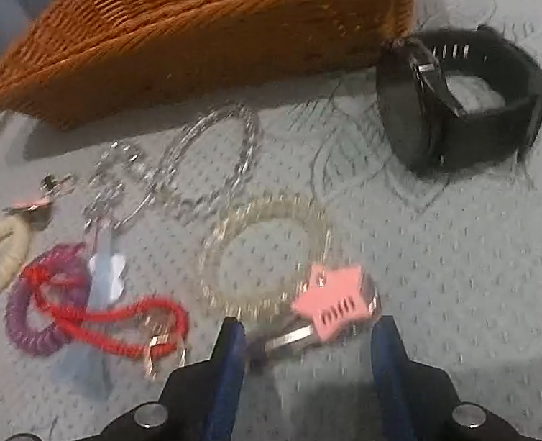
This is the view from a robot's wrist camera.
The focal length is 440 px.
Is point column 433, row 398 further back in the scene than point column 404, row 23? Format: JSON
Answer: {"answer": false}
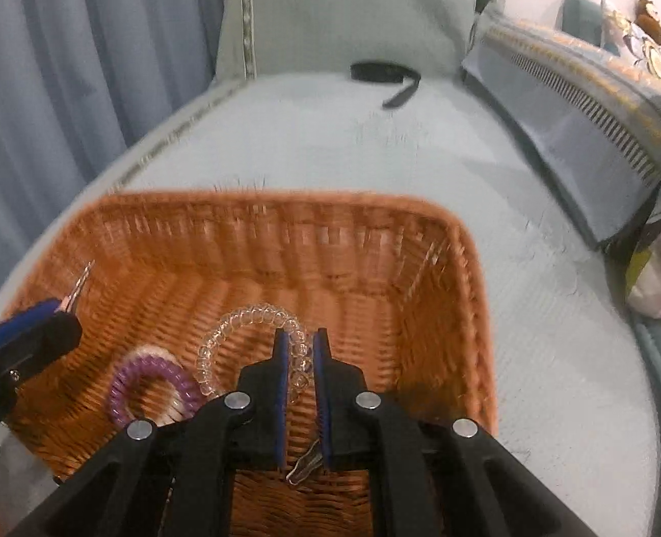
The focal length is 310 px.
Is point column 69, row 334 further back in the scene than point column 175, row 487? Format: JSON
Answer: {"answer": true}
